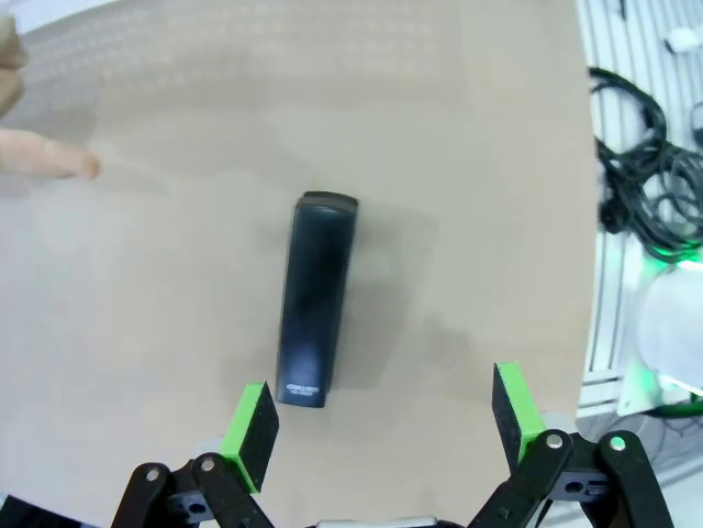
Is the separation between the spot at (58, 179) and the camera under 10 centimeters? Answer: Nope
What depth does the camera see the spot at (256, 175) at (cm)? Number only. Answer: 23
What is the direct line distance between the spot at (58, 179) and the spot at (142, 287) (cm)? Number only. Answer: 10
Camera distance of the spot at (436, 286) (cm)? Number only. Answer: 24
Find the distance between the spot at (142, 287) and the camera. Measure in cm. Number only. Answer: 23
